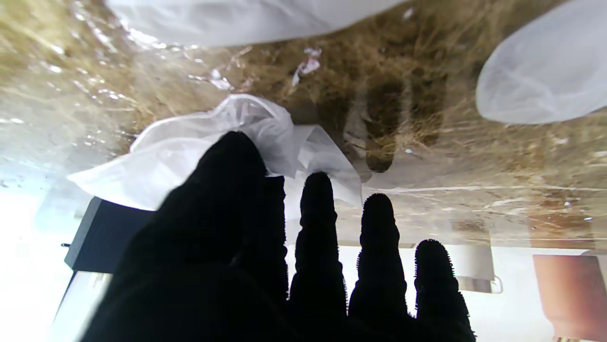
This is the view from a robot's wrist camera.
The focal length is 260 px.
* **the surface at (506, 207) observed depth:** 18.5 cm
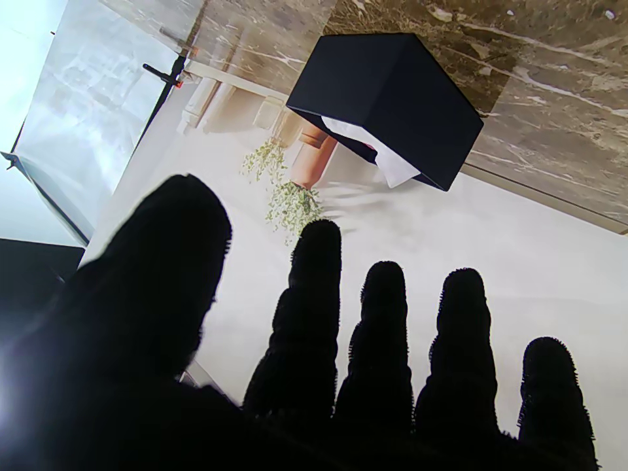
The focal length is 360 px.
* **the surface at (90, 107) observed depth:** 193.5 cm
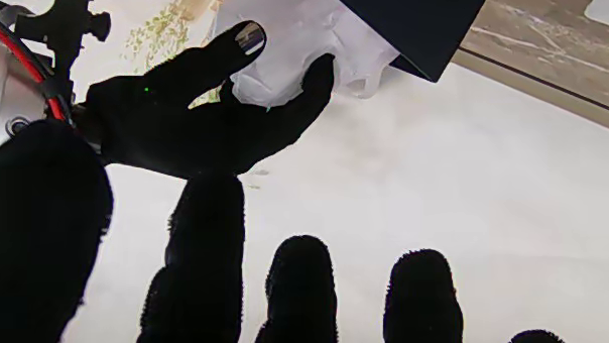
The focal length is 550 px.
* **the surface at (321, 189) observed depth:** 68.7 cm
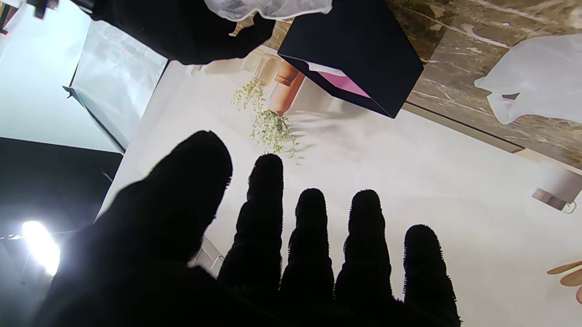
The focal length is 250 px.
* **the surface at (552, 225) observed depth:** 42.3 cm
